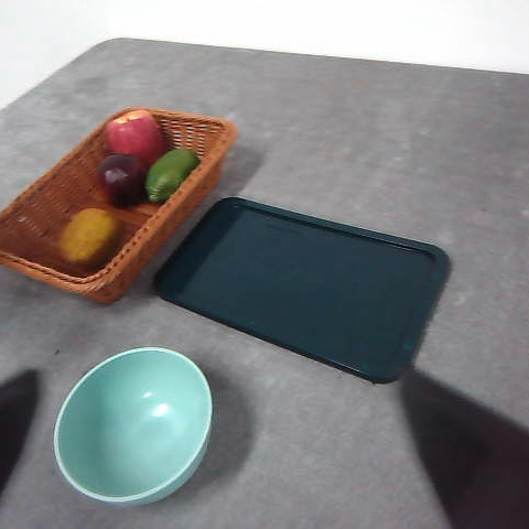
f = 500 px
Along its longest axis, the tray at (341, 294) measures 263 millimetres.
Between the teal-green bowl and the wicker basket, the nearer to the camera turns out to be the teal-green bowl.
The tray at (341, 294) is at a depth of 473 millimetres.
